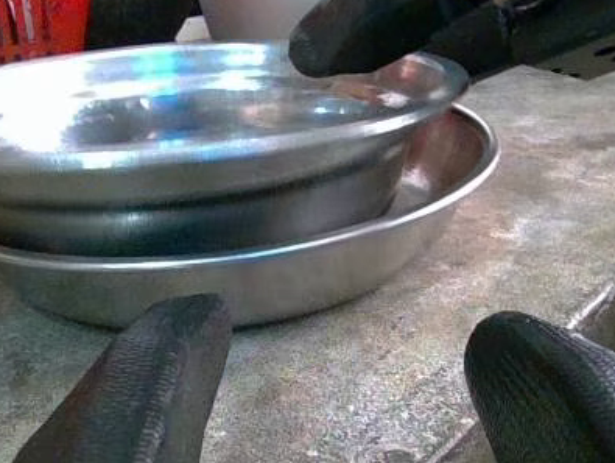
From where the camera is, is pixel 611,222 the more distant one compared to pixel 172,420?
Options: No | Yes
Yes
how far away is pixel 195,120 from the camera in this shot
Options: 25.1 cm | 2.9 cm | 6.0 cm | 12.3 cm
25.1 cm
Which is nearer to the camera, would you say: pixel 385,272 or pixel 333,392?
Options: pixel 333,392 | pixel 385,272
pixel 333,392
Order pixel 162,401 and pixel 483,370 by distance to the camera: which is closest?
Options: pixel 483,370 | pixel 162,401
pixel 162,401
